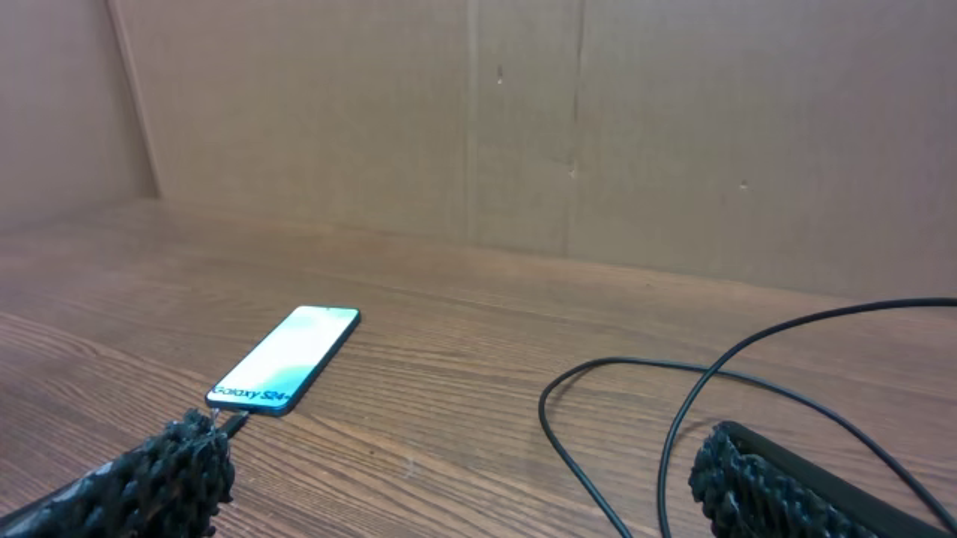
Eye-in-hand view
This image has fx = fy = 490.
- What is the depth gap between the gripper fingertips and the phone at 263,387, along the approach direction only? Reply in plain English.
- That'd be 24.8 cm.
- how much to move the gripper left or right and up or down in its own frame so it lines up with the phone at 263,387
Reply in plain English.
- Move the gripper 17.6 cm to the left and 18.5 cm down.
